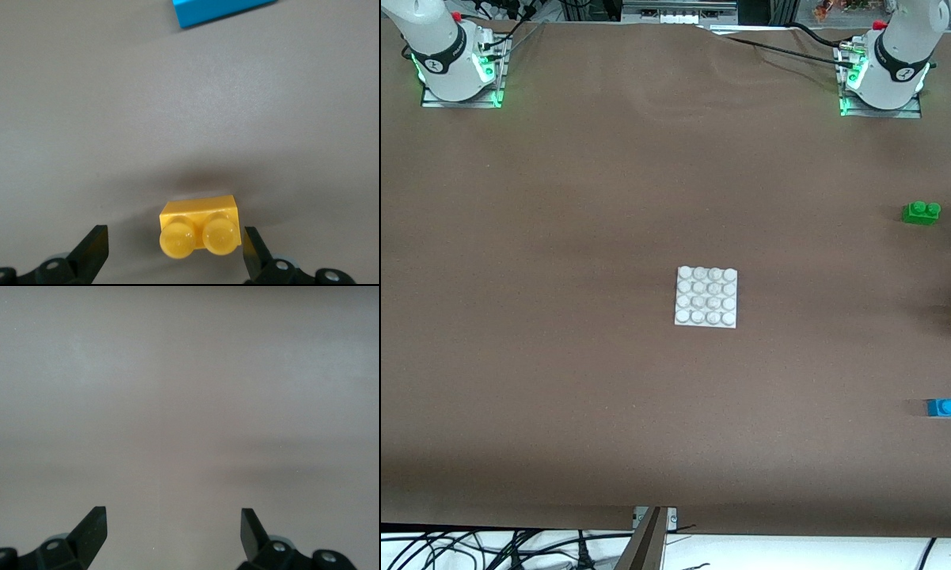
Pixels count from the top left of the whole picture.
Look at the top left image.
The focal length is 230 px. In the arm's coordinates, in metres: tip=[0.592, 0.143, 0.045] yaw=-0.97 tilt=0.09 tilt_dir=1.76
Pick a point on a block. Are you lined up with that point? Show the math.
Block: pixel (199, 229)
Spot straight below the gripper: (177, 230)
Gap right in the image ≈ 0.017 m
Gap up in the image ≈ -0.004 m
Image right, in the arm's axes = (cos(yaw), sin(yaw)) = (cos(-0.97), sin(-0.97)) = (0.565, -0.825)
Image up, in the arm's axes = (-sin(yaw), cos(yaw)) = (0.825, 0.565)
Move = gap right × image right + gap up × image up = 0.017 × (0.565, -0.825) + (-0.004) × (0.825, 0.565) = (0.006, -0.016) m
Goal = tip + move = (0.592, 0.143) + (0.006, -0.016) = (0.598, 0.127) m
Distance to move = √(0.006² + (-0.016)²) = 0.017 m
Lined up (within 0.02 m)? 0.017 < 0.02, so yes
